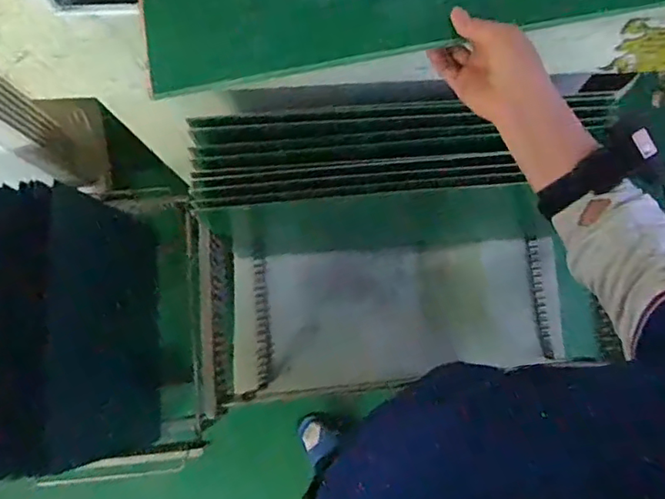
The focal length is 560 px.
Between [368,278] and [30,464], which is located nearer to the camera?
[368,278]

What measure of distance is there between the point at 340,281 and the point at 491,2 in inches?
20.78

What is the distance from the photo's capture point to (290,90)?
774 millimetres

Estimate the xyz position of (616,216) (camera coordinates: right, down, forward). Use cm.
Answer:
(23.8, -2.7, 45.8)

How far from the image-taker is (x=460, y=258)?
1005 mm

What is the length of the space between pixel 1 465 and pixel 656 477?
109.7cm

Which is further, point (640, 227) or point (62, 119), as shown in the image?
point (62, 119)

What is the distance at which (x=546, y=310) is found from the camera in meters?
0.991

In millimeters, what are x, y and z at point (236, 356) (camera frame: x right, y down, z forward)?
(-170, 191, 1020)

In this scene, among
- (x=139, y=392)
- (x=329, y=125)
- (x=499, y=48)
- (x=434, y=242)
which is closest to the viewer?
(x=499, y=48)

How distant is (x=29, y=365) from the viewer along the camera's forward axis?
1144mm

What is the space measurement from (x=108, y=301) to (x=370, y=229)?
64.6 cm

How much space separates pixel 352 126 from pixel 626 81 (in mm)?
542

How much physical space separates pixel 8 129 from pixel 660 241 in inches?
48.72

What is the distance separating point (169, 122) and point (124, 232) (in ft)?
1.710

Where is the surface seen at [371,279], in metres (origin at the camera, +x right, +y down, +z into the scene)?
(0.070, 0.054, 1.007)

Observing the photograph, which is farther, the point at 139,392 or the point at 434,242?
the point at 139,392

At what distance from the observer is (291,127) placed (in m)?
0.785

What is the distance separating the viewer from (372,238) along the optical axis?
100.5 cm

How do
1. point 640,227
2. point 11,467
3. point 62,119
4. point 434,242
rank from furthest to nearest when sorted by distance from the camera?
1. point 62,119
2. point 11,467
3. point 434,242
4. point 640,227

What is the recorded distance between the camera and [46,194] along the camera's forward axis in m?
1.178

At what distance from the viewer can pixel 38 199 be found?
1.177 meters

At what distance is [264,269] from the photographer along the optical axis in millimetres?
1018
